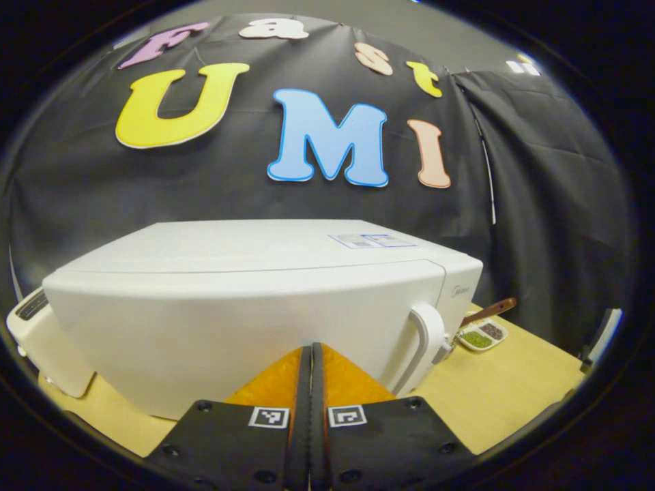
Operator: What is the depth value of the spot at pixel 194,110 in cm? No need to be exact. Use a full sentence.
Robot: The spot at pixel 194,110 is at a depth of 36 cm.
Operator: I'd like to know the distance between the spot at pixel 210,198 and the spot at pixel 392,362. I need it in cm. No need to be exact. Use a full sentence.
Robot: The spot at pixel 210,198 and the spot at pixel 392,362 sit about 49 cm from each other.
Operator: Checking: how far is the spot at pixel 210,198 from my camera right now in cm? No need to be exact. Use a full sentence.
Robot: The spot at pixel 210,198 sits 43 cm from the camera.
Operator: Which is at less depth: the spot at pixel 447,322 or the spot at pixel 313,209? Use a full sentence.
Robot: Comparing the spot at pixel 447,322 and the spot at pixel 313,209, the smaller distance from the camera belongs to the spot at pixel 447,322.
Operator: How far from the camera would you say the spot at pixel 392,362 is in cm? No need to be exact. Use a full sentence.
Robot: The camera sees the spot at pixel 392,362 at a depth of 18 cm.
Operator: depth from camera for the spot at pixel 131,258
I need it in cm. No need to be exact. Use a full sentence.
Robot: The distance between the lens and the spot at pixel 131,258 is 13 cm.
